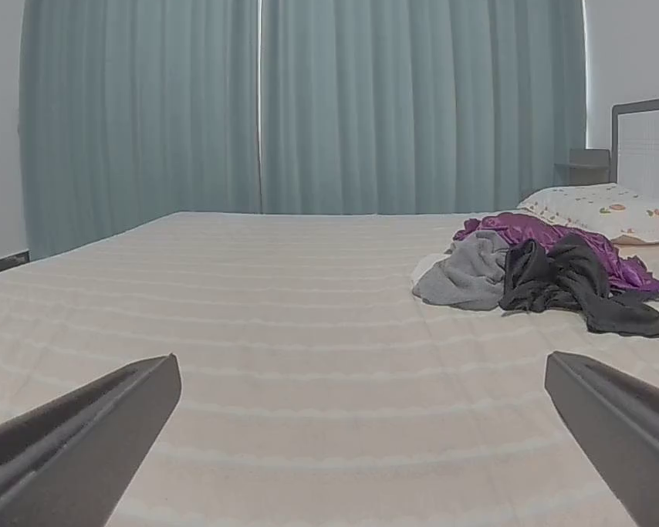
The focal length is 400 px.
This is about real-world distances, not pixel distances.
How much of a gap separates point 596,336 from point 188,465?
1.873ft

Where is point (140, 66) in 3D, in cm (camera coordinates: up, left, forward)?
(101.8, 105.5, 189.7)

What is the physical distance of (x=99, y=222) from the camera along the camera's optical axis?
220.2cm

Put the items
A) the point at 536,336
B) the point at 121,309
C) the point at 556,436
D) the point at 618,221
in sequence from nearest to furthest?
the point at 556,436
the point at 536,336
the point at 121,309
the point at 618,221

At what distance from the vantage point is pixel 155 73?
189.9cm

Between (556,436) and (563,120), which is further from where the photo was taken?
(563,120)

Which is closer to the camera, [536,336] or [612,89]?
[536,336]

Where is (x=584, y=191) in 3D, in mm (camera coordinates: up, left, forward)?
(235, -962, 1320)

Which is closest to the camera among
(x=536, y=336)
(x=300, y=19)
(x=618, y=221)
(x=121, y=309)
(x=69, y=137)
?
(x=536, y=336)

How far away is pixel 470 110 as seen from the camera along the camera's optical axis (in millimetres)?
1764

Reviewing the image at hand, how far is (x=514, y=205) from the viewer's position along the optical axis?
1.888m

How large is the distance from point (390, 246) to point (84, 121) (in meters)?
1.980

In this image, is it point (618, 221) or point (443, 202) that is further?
point (443, 202)

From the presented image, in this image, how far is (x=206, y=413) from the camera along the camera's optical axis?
45.3 centimetres

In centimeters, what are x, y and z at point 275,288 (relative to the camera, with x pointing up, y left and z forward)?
(-5.2, 11.0, 83.4)

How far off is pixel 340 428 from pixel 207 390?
17.4cm

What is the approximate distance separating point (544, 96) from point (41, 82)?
9.534 feet

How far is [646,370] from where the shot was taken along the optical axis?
436 mm

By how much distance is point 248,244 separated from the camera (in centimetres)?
119.6

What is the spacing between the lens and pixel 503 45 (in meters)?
1.648

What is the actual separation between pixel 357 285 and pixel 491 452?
505mm

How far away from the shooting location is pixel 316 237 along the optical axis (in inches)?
50.27

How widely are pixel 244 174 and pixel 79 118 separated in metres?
1.090
